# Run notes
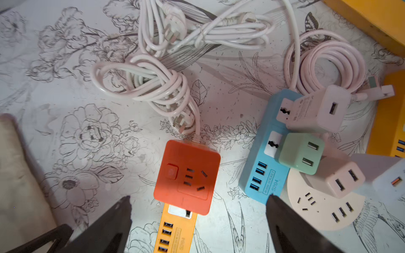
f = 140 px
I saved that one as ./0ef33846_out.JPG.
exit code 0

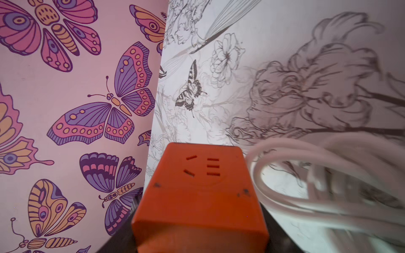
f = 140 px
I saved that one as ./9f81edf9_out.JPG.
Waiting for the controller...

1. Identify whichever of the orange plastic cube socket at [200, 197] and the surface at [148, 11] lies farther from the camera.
The surface at [148, 11].
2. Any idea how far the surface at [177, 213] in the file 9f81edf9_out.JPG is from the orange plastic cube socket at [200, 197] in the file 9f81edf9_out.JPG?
1.3 cm.
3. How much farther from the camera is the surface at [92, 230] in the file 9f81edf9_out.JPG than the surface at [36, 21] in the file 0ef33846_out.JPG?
19.0 cm.
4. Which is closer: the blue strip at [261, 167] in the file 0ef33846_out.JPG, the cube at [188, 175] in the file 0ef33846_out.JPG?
The cube.
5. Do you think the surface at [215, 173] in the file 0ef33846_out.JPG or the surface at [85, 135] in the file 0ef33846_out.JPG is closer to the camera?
The surface at [215, 173] in the file 0ef33846_out.JPG.
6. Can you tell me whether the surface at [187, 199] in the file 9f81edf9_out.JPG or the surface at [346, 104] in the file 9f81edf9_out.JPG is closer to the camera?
The surface at [187, 199] in the file 9f81edf9_out.JPG.
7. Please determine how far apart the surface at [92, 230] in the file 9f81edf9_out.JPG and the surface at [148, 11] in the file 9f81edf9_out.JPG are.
62.7 cm.
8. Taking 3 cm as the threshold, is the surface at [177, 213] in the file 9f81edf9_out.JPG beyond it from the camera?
Yes.
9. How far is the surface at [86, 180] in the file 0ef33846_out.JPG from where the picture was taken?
23.9 cm.
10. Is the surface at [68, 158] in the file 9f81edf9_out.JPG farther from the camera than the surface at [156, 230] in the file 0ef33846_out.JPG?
Yes.
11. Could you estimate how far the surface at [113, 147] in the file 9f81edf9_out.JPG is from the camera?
41.2 cm.
